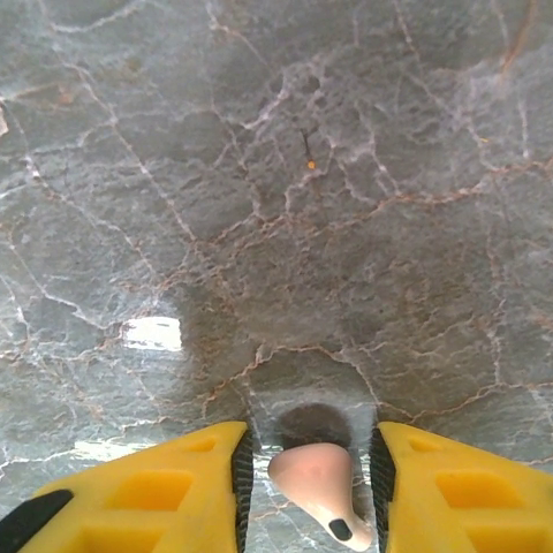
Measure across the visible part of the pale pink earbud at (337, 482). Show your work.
Real size ≈ 1.3 cm
Edges: (310, 515), (353, 464)
Apparent size = √((353 − 310)² + (515 − 464)²) = 67 px
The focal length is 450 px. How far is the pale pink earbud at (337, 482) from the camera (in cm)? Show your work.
Depth = focal length × real size / apparent size = 450 × 1.3 / 67 = 8.7 cm
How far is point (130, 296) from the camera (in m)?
0.082
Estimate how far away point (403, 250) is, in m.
0.074
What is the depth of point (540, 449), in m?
0.090
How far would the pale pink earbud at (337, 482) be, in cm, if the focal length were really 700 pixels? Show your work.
Depth = focal length × real size / apparent size = 700 × 1.3 / 67 = 13.6 cm
